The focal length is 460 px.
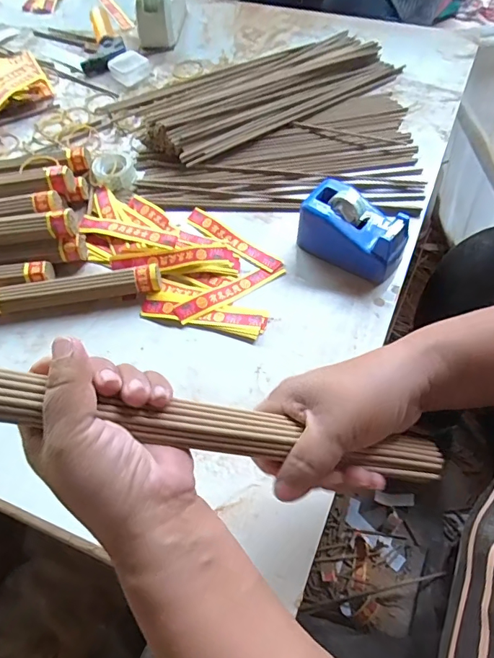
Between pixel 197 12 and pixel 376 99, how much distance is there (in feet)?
1.147

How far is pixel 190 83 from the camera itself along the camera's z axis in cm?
64.2

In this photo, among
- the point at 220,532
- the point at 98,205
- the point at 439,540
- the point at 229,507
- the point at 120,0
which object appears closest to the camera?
the point at 220,532

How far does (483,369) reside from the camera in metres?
0.270

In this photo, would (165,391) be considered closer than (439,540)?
Yes

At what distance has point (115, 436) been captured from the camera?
0.220 m

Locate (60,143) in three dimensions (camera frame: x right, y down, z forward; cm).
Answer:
(-23.4, -23.1, 59.1)

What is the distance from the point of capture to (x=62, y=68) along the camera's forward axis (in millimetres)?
686

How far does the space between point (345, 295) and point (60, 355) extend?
0.932 feet

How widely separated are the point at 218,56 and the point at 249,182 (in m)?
0.281

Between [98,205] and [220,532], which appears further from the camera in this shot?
[98,205]

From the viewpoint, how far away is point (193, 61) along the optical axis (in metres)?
0.682

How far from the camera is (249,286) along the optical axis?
454 millimetres

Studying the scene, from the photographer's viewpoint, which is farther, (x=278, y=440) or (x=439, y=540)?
(x=439, y=540)

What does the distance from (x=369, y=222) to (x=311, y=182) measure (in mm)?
124

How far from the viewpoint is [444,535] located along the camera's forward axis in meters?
0.702

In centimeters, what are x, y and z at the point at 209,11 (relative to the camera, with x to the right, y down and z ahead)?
(-5.9, -49.3, 75.2)

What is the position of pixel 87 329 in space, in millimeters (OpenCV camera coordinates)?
(-151, 2, 434)

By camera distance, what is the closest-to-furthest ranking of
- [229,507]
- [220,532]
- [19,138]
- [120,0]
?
[220,532] → [229,507] → [19,138] → [120,0]

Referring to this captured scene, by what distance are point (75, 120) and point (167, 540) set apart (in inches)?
22.85

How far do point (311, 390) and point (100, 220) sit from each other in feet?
1.108

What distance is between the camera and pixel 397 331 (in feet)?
2.840

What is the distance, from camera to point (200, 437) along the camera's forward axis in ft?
0.806
